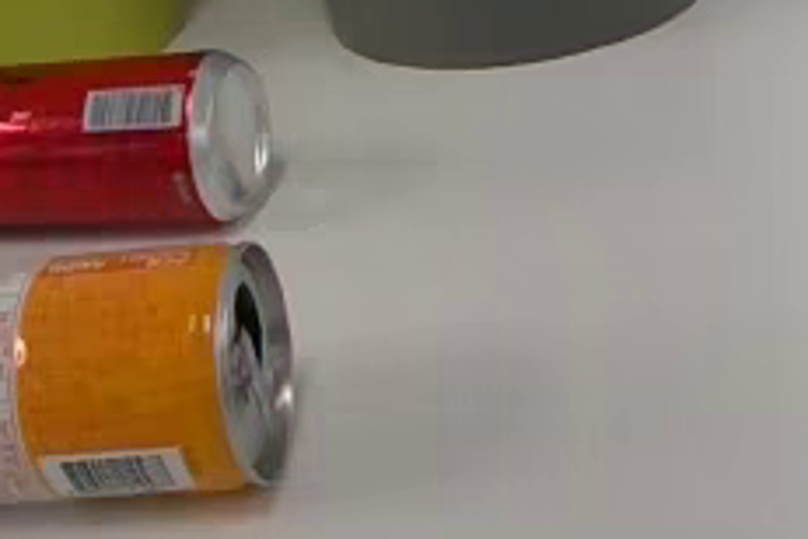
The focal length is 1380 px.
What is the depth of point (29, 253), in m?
0.429
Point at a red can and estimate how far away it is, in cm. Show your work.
Pixel: (155, 141)
Opposite edges: (89, 64), (89, 229)
Apparent size = 229 - 64 = 165 px
Physical size ≈ 5.0 cm
Distance = focal length × physical size / apparent size = 1380 × 5.0 / 165 = 41.8 cm
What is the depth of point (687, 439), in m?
0.291
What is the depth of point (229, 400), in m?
0.277
